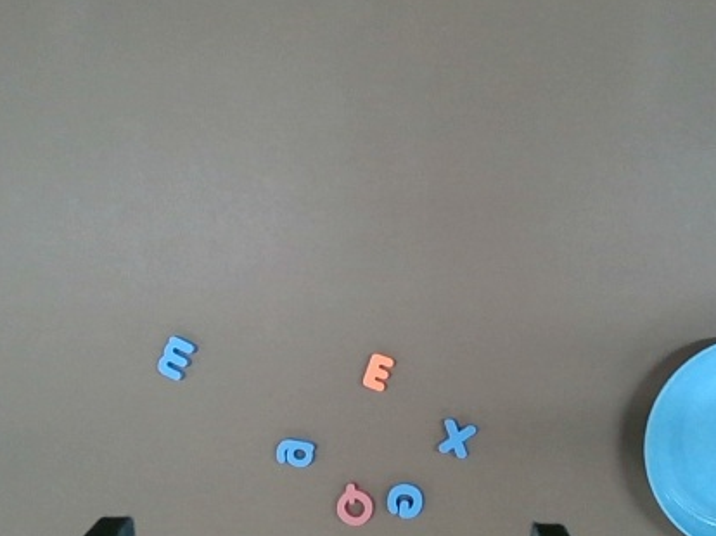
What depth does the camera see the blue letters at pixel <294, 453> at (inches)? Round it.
24 inches.

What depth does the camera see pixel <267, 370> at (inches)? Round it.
24 inches.

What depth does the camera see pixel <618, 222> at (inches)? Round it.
23 inches.

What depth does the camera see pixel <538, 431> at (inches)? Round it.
24 inches.

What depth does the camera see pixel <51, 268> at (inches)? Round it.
25 inches.

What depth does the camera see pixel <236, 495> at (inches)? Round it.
24 inches.

